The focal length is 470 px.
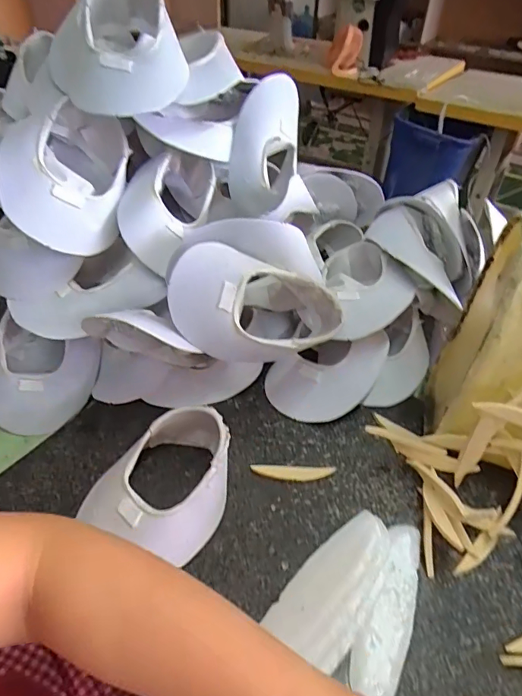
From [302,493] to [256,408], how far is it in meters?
0.108

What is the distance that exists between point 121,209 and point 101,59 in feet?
0.414

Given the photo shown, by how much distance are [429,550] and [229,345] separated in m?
0.237

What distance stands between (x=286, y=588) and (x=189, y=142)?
41.9cm

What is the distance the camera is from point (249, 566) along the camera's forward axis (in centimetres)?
36.2

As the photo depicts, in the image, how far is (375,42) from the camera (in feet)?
5.798

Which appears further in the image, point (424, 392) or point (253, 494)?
point (424, 392)

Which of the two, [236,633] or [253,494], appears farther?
[253,494]

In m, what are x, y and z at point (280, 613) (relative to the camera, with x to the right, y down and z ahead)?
(0.014, 0.192, 0.336)

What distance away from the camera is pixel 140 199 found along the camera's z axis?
1.477ft

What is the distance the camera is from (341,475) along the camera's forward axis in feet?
1.384

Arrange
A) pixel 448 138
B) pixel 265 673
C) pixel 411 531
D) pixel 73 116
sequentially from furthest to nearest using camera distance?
pixel 448 138 → pixel 73 116 → pixel 411 531 → pixel 265 673

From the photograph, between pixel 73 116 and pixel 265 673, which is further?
pixel 73 116

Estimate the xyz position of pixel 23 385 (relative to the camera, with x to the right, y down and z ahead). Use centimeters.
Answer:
(-24.2, 3.8, 47.5)

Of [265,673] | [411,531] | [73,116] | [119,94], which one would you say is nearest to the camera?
[265,673]

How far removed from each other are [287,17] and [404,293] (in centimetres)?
219.6

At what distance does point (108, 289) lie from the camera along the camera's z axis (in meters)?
0.440

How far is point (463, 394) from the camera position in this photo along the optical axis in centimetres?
39.0

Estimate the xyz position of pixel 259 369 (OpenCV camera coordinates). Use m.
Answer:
(-0.001, 0.023, 0.495)

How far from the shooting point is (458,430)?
1.340 ft

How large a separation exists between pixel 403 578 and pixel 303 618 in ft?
0.273

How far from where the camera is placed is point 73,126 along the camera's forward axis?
448 millimetres

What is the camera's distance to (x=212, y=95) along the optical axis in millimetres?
446
